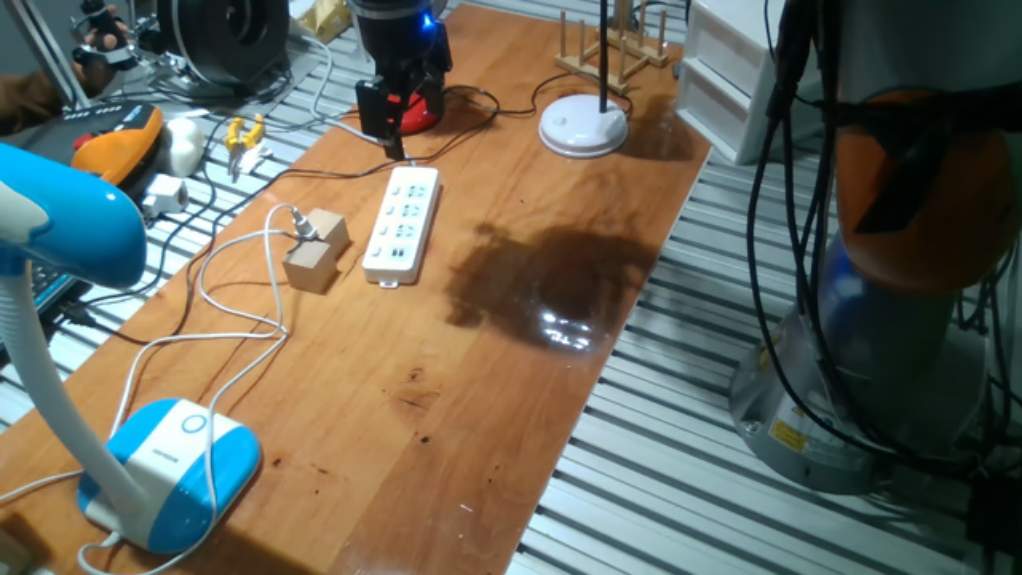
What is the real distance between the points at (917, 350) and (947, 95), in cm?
27.3
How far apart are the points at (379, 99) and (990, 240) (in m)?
0.53
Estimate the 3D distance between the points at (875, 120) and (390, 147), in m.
0.48
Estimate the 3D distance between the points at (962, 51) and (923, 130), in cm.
5.0
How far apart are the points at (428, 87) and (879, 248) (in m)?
0.52
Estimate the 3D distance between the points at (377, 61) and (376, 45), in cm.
1.8
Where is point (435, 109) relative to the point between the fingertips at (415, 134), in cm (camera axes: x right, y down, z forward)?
2.0, -3.4, 1.9
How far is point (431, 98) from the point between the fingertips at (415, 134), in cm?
4.9
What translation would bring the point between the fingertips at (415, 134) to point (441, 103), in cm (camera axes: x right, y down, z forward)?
2.8, -3.9, 0.9
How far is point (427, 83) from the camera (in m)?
0.84
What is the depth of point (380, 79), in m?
0.74
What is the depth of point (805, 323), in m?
0.69
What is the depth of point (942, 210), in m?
0.48
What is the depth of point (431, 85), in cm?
83.8
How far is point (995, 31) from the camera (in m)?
0.44
